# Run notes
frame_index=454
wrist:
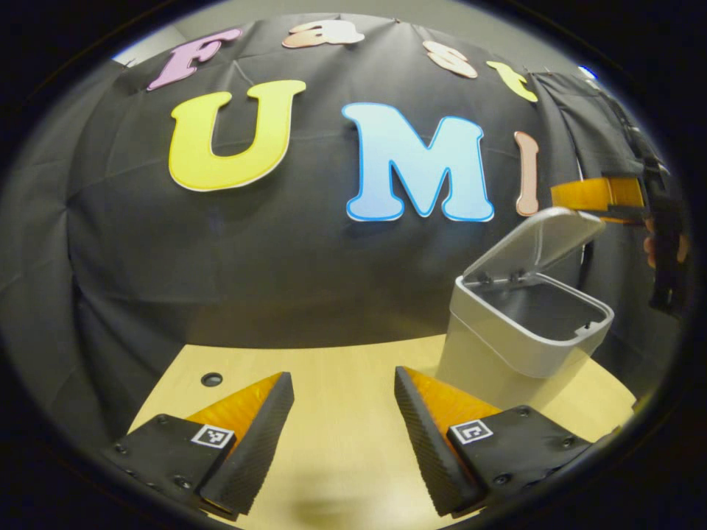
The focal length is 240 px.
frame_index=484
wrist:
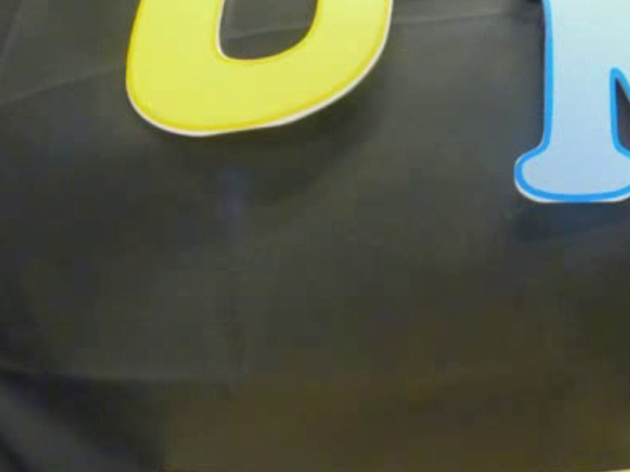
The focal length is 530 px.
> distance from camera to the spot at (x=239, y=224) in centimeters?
Estimated at 52.0 cm.
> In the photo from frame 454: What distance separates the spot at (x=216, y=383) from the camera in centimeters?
Maybe 39.8 cm.
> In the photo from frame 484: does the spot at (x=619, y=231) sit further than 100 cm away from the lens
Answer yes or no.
No.
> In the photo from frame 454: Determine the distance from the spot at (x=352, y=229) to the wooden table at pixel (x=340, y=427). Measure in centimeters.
roughly 44.6 cm
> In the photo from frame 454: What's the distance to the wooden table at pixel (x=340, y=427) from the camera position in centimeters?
Roughly 32.9 cm.
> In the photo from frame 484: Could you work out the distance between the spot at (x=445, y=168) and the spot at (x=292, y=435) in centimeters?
Looks like 36.9 cm.
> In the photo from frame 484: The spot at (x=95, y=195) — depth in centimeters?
The depth is 56.8 cm.
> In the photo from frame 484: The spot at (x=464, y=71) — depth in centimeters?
The spot at (x=464, y=71) sits about 44.2 cm away.
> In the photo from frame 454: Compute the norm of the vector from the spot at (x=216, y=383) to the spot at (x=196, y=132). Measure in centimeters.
About 64.9 cm apart.
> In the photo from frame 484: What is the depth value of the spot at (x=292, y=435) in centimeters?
It's roughly 54.6 cm from the lens.
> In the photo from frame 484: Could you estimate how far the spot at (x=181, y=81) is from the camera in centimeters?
It's 50.4 cm away.
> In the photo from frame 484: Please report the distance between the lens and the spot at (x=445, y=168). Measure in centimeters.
It's about 45.5 cm away.
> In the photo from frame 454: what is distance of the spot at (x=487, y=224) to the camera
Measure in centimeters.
Depth: 52.4 cm.
